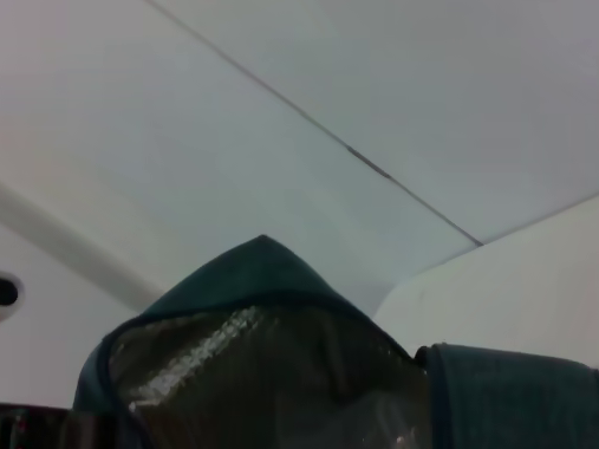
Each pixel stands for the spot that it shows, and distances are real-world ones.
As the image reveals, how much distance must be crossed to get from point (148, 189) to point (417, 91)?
0.43m

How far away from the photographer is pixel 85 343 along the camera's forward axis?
4.066ft

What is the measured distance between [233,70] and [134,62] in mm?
111

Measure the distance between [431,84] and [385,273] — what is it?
0.939ft

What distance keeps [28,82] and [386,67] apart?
44.2 centimetres

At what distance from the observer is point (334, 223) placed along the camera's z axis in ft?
2.27

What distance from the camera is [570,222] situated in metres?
0.54

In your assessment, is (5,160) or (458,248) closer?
(458,248)

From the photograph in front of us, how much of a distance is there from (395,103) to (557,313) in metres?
0.19

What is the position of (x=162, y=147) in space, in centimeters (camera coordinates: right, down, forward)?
(-14.0, -7.9, 73.5)

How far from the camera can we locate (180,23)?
0.56m

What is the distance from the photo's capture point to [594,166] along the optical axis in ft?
1.58

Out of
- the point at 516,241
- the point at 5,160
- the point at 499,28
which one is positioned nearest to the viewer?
the point at 499,28

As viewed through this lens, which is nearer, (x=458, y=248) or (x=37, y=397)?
(x=458, y=248)

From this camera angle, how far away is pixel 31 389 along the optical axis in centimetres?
121.8

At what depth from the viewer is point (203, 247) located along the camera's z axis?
2.960 feet

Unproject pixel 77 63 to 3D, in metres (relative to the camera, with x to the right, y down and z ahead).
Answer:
(-0.208, -0.151, 0.682)

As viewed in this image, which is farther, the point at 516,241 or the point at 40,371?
the point at 40,371

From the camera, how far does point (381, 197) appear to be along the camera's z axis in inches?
24.57

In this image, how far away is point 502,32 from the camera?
0.43 m

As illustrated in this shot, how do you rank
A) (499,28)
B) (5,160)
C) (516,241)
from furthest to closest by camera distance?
(5,160), (516,241), (499,28)

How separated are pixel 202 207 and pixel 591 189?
1.424 ft

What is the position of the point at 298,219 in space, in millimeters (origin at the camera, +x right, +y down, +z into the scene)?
(-1, -5, 714)
